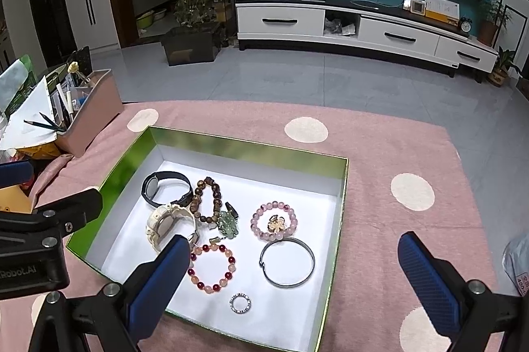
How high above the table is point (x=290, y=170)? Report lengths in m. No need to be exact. 0.04 m
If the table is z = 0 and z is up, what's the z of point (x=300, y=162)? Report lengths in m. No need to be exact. 0.05 m
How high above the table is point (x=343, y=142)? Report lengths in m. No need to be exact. 0.00 m
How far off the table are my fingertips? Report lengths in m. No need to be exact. 0.15 m
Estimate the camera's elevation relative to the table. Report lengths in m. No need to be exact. 0.27 m
